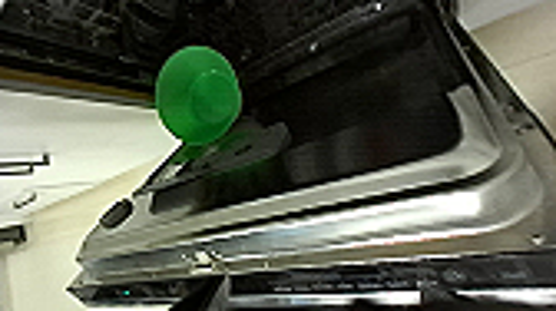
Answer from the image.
quick check: the spot at [84, 279] or the spot at [339, 44] closer to cam?
spot at [84, 279]

So how far away from us is the green bowl at [200, 94] in this picture in millimetres? Just the number.
468

Please verify whether the lens is less than 200 millimetres from the spot at [375, 47]. Answer yes or no.
No

depth of the spot at [425, 243]
Use millimetres. Just the number.
197

How long would a straight line from the green bowl at [200, 94] to the spot at [395, 236] be in millimetres? Just the number.
365

Work out how far the spot at [395, 236] is from the camera's viewpoint. Use millimetres. Just the number.
205

